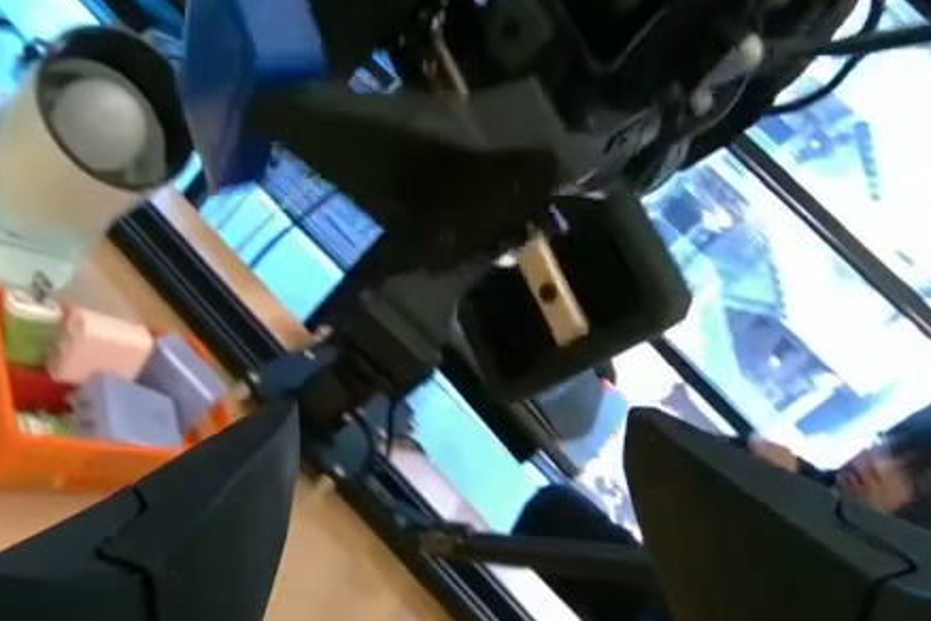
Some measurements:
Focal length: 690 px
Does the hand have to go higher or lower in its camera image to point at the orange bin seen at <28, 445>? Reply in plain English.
Down, toward the orange bin seen at <28, 445>.
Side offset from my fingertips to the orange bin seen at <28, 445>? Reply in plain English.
From here, 195 millimeters to the left.
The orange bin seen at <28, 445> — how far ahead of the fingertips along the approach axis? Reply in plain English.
About 203 millimeters.
